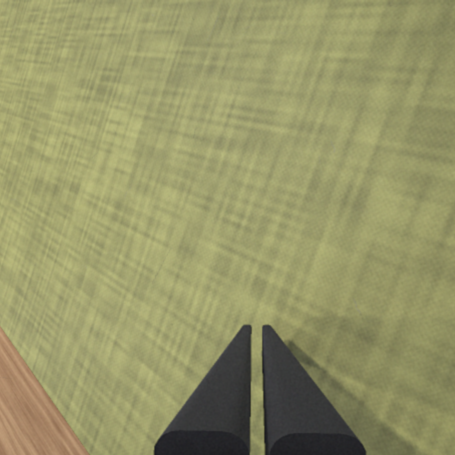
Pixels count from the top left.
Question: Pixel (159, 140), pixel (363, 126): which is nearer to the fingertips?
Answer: pixel (363, 126)

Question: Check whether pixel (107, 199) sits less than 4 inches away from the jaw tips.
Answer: No

